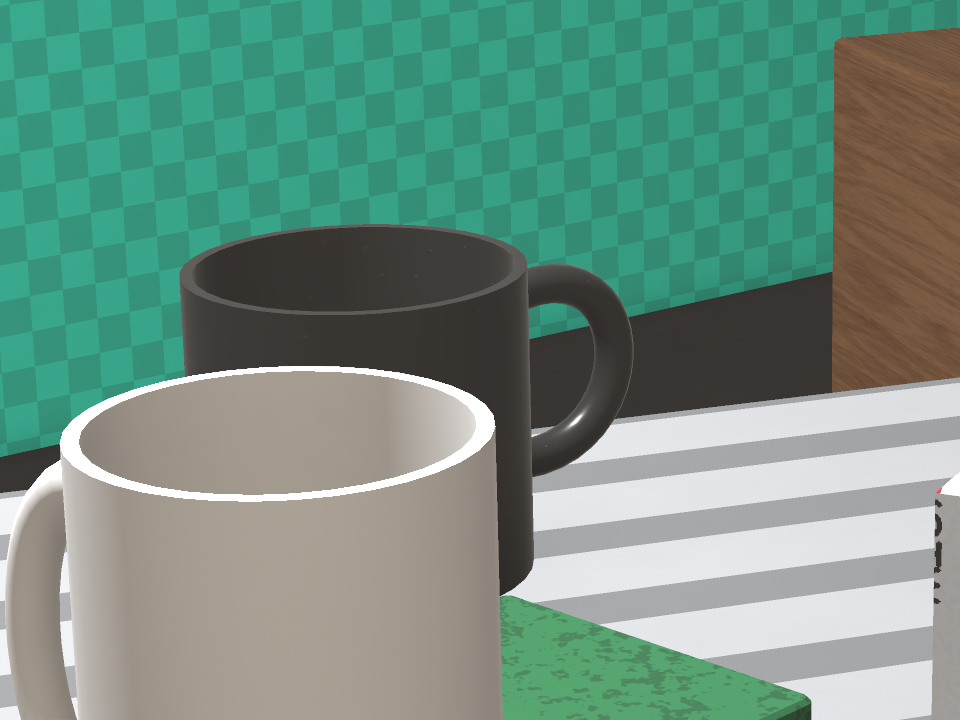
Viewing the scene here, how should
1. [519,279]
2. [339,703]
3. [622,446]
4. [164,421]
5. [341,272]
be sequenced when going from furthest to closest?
1. [622,446]
2. [341,272]
3. [519,279]
4. [164,421]
5. [339,703]

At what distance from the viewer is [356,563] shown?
479 millimetres

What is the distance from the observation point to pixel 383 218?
4024 millimetres

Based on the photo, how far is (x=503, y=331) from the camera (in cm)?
72.7

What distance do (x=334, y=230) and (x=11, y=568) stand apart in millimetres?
240

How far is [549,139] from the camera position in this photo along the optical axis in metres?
4.149

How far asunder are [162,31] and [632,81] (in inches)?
28.77

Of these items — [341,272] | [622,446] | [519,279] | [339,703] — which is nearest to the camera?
[339,703]

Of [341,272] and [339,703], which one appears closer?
[339,703]

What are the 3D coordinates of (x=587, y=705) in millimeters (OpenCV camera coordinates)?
(21, 68, 617)

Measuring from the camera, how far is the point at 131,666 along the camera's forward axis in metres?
0.490

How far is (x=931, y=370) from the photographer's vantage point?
2381 mm

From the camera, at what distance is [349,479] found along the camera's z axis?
1.776ft

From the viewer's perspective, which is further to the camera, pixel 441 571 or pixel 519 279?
pixel 519 279

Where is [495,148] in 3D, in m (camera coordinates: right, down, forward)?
(0.020, -0.278, 4.101)

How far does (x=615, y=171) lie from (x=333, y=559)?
3.764m

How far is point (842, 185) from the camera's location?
2507mm

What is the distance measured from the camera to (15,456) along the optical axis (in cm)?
378.1

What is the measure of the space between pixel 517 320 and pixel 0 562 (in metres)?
0.147

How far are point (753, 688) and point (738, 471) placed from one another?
20.6 cm

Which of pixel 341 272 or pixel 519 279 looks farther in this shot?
pixel 341 272

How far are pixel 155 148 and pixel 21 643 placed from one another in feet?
10.748

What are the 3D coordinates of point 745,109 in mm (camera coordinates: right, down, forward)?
(369, -348, 4332)
